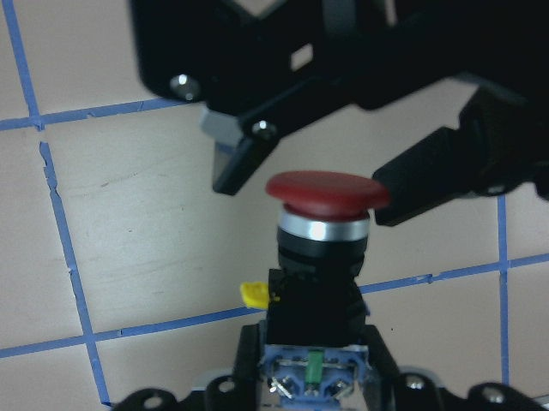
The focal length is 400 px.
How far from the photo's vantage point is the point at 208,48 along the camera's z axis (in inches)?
3.05

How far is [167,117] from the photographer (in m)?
0.409

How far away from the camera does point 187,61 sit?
0.250 ft

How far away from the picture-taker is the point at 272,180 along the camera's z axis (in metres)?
0.129

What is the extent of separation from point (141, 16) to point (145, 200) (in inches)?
14.58

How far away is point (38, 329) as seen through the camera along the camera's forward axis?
43.3 centimetres

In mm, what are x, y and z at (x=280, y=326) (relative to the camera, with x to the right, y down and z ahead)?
(1, 41, 138)

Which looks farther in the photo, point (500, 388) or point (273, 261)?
point (273, 261)

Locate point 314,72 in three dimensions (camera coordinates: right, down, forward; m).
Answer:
(0.007, -0.026, 0.078)

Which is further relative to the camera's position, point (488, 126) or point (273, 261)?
point (273, 261)

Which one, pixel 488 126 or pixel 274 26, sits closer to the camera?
pixel 274 26

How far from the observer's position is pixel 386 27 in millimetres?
80

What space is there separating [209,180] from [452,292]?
31.1cm

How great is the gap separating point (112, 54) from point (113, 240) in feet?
0.624

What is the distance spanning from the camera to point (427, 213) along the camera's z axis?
451 millimetres

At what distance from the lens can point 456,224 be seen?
0.456 meters

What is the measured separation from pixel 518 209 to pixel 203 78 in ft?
1.580
